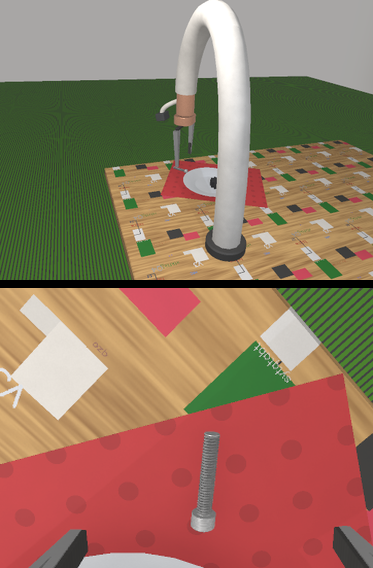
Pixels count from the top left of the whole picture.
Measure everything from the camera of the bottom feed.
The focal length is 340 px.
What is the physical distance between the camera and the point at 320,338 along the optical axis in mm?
719

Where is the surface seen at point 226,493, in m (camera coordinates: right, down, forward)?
(0.021, 0.034, 0.176)

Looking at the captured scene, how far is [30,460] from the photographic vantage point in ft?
0.585

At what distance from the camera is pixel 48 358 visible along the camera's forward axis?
0.542 ft

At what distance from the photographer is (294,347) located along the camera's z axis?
0.511 feet

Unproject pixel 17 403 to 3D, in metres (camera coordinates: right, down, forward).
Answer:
(-0.082, -0.012, 0.172)

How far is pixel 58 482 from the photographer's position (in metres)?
0.180

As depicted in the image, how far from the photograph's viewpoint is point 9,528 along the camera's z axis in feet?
0.620

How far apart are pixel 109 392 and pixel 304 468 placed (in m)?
0.105

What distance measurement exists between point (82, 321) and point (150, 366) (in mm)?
37

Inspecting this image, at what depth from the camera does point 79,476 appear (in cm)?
17.9

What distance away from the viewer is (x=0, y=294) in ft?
0.523
